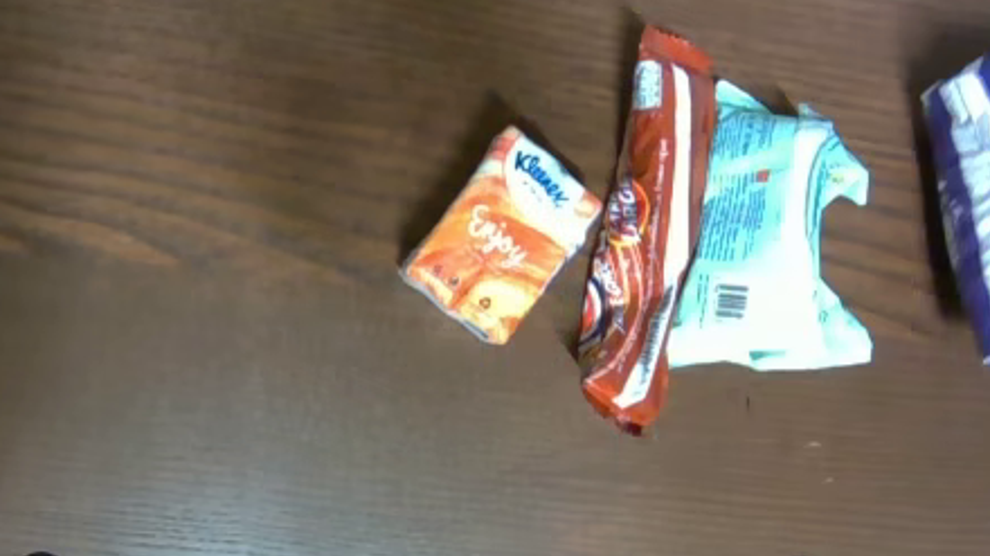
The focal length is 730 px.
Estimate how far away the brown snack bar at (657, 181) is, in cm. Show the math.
Physical span ~ 16.2 cm
Opposite edges: (611, 417), (685, 42)
Span in the image = sqrt((685 - 611)**2 + (417 - 42)**2) = 382 px
Depth = focal length * physical span / span in the image = 730 * 16.2 / 382 = 31.0 cm
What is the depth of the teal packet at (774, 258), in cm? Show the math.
Physical span ~ 10.4 cm
Opposite edges: (769, 370), (782, 116)
Span in the image = sqrt((782 - 769)**2 + (370 - 116)**2) = 254 px
Depth = focal length * physical span / span in the image = 730 * 10.4 / 254 = 29.9 cm
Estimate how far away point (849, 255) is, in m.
0.34
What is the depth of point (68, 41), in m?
0.30
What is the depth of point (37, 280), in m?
0.30
